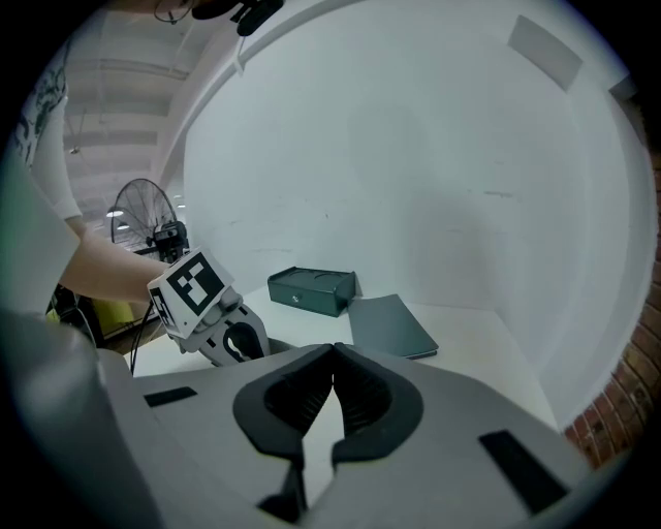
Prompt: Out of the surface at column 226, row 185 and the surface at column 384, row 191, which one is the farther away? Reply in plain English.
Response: My answer is the surface at column 226, row 185.

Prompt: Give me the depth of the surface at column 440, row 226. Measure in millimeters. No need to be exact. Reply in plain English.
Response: It's about 351 mm away.

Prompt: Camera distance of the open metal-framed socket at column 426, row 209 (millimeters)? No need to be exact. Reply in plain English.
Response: No open metal-framed socket in view, so I can't say.

